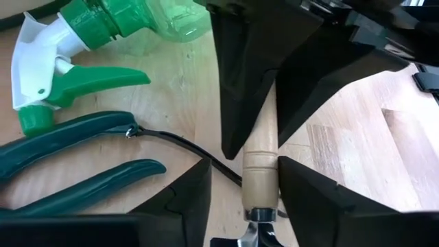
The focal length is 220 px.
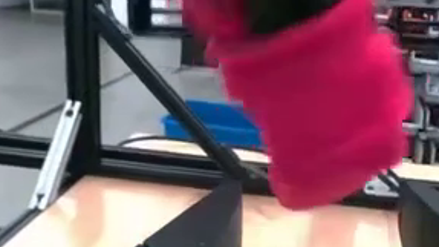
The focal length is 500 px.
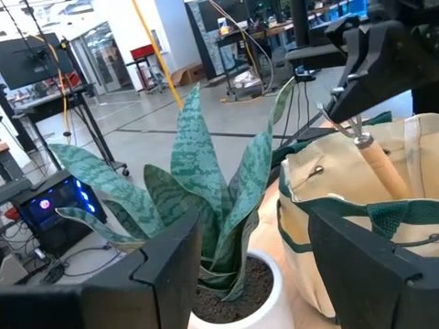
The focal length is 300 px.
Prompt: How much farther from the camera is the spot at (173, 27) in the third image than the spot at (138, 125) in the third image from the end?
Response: 585.7 cm

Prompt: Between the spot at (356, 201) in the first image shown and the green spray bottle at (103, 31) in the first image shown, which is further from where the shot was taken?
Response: The green spray bottle at (103, 31) in the first image shown

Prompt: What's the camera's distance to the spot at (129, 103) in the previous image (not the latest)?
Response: 368.1 cm

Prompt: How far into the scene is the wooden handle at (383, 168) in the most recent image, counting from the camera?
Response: 26.6 cm

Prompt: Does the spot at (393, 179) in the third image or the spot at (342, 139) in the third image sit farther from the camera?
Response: The spot at (342, 139) in the third image

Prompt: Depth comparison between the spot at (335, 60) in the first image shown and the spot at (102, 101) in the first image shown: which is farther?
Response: The spot at (102, 101) in the first image shown

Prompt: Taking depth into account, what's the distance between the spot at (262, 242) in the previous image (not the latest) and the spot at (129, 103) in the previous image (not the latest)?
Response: 320.6 cm

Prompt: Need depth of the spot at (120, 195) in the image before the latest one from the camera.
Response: 66.0 cm

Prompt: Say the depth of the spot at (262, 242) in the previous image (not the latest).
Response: 56.5 cm

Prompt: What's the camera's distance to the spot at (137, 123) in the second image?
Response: 323.5 cm

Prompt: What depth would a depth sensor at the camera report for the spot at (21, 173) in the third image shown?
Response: 228.6 cm

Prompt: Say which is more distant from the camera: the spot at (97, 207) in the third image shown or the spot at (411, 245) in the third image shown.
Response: The spot at (97, 207) in the third image shown

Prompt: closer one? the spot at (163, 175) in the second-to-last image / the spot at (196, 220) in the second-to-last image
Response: The spot at (196, 220) in the second-to-last image

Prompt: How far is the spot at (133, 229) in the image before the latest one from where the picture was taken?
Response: 58.2 cm

